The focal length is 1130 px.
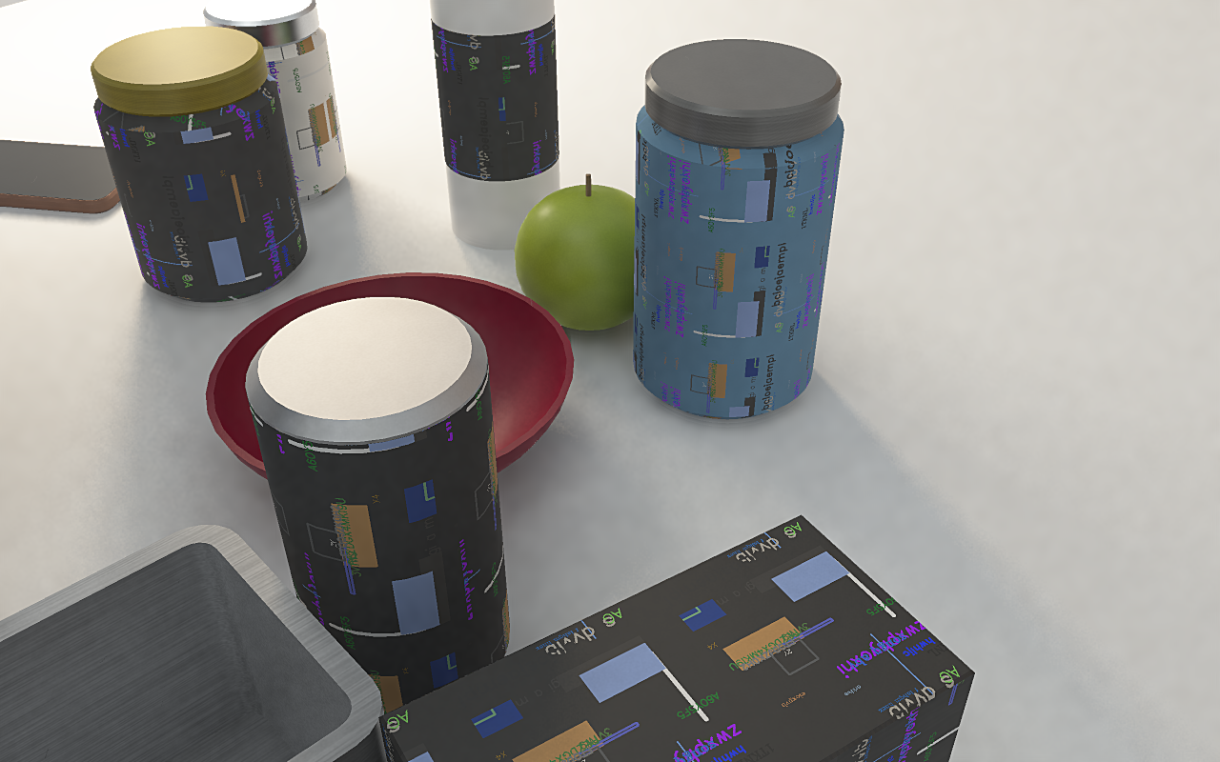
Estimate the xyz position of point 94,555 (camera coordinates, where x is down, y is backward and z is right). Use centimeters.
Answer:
(6.5, -41.9, -19.1)

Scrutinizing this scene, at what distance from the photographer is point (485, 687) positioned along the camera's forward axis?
27.2 centimetres

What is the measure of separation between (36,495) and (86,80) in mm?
442

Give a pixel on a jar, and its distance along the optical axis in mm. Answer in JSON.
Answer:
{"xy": [200, 161], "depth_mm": 507}

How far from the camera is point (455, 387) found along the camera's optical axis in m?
0.301

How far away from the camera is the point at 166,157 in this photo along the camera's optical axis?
1.651 feet

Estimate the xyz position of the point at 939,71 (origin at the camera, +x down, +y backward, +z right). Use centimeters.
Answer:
(-21.6, -79.1, 23.0)

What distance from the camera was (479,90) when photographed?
21.40 inches

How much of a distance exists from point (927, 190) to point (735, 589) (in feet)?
1.364

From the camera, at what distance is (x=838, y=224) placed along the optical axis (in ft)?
2.027

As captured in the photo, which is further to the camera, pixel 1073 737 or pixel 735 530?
pixel 735 530

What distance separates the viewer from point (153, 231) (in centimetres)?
52.9

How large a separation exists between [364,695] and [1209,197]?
0.572m

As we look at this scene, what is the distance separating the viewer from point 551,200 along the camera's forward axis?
512mm

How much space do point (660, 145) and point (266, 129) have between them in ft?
0.684

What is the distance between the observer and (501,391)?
0.487 m

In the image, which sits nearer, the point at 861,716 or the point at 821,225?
the point at 861,716

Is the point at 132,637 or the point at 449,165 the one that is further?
the point at 449,165
